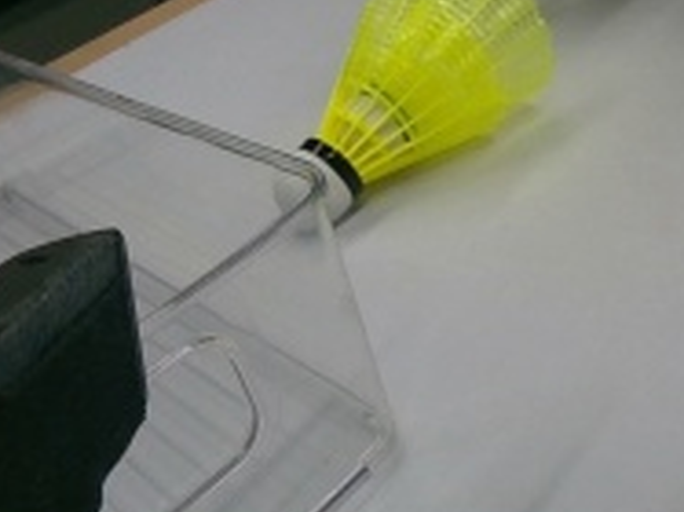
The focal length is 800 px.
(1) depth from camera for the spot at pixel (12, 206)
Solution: 35.4 cm
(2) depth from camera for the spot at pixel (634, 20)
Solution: 36.2 cm
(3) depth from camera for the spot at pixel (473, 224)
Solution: 26.5 cm
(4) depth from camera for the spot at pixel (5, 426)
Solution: 7.3 cm
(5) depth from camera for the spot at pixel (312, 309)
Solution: 15.8 cm
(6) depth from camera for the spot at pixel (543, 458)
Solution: 18.3 cm
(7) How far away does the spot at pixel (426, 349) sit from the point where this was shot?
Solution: 22.3 cm
